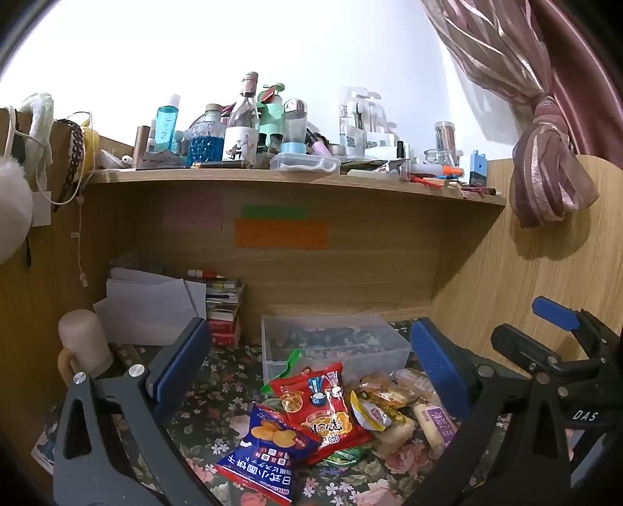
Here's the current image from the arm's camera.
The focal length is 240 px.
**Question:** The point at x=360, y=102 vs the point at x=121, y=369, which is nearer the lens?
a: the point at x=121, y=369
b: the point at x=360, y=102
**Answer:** a

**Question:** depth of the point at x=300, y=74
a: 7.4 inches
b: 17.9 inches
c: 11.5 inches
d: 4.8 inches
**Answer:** b

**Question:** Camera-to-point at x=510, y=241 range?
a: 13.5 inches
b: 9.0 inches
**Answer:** a

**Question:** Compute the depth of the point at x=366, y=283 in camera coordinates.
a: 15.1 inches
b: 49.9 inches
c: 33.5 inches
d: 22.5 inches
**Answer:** d

